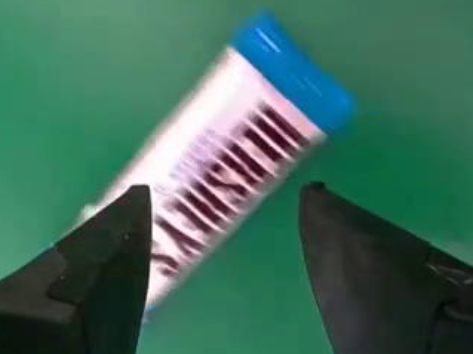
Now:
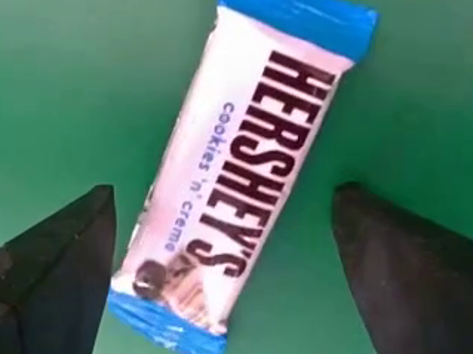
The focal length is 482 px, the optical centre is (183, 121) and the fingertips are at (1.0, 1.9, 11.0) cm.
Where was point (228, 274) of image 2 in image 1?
[165, 274]
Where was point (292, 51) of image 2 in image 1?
[280, 108]
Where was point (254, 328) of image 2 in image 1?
[175, 323]
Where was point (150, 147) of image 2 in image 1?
[118, 146]
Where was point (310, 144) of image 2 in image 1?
[270, 189]
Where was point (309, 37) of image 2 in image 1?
[296, 102]
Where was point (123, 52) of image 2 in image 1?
[123, 59]
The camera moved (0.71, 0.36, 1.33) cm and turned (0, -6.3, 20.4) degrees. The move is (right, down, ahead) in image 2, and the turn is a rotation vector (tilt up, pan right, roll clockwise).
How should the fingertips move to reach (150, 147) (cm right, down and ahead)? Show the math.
Same point in image 1: (118, 146)
Lens distortion: small
Corrected for the turn = (118, 146) rotated by (0, 6.3, -20.4) degrees = (183, 157)
Parallax in x = 183 - 150 = 33 px
Pixels from centre = 183 - 183 = 0 px
Depth = (focal length × move right - pixels from centre × move ahead) / parallax = (482 × 0.71 - 0 × 1.33) / 33 = (342.22 - 0) / 33 = 342.22 / 33 = 10.4 cm
Right of the camera = (x - centre x) × depth / focal length = (150 - 183) × 10.4 / 482 = -0.7 cm
Down from the camera = (y - centre y) × depth / focal length = (147 - 121) × 10.4 / 482 = 0.6 cm
From the fingertips = (right, down, depth) - fingertips = (-0.7, 0.6, 10.4) - (1.0, 1.9, 11.0) = (-1.7, -1.3, -0.6) cm
Is that point where the fingertips would close? maybe
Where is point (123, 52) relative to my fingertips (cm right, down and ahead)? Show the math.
Same point in image 1: (123, 59)
Lens distortion: small
Corrected for the turn = (123, 59) rotated by (0, 6.3, -20.4) degrees = (158, 75)
Parallax in x = 158 - 123 = 35 px
Pixels from centre = 158 - 183 = -25 px
Depth = (focal length × move right - pixels from centre × move ahead) / parallax = (482 × 0.71 - (-25) × 1.33) / 35 = (342.22 - (-33.25)) / 35 = 375.47 / 35 = 10.7 cm
Right of the camera = (x - centre x) × depth / focal length = (123 - 183) × 10.7 / 482 = -1.3 cm
Down from the camera = (y - centre y) × depth / focal length = (52 - 121) × 10.7 / 482 = -1.5 cm
From the fingertips = (right, down, depth) - fingertips = (-1.3, -1.5, 10.7) - (1.0, 1.9, 11.0) = (-2.3, -3.4, -0.3) cm
Is that point where the fingertips would close? no
